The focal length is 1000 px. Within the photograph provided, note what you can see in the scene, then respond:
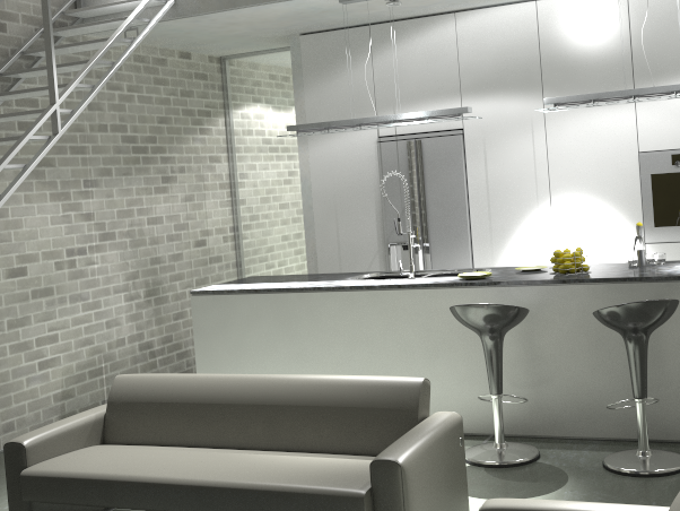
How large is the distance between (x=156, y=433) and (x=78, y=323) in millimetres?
2726

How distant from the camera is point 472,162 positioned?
8.18 m

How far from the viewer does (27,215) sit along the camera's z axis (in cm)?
726

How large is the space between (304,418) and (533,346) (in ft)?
6.15

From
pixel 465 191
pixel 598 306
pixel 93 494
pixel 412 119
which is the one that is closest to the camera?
pixel 93 494

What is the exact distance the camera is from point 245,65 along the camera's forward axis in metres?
9.69

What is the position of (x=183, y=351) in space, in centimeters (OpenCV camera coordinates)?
(-140, 85, 904)

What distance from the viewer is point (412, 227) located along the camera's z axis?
27.6 feet

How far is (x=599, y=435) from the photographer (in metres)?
6.07

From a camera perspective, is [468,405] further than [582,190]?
No

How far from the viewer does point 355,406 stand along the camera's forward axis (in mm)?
4825

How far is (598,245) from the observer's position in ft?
25.7

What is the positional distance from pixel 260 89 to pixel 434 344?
411 cm

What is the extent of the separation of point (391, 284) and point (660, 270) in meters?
1.67

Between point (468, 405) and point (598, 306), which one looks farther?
point (468, 405)

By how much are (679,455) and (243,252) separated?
209 inches

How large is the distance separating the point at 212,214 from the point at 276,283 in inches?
99.4

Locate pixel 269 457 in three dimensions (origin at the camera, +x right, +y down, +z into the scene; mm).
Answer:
(-331, 944, 4748)

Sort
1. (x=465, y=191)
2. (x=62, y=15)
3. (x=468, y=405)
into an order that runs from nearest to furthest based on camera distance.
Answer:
(x=468, y=405), (x=62, y=15), (x=465, y=191)

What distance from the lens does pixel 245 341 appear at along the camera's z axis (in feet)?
23.0

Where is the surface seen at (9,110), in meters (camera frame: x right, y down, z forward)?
(-2.37, -1.04, 7.12)

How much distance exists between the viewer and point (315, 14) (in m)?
7.79
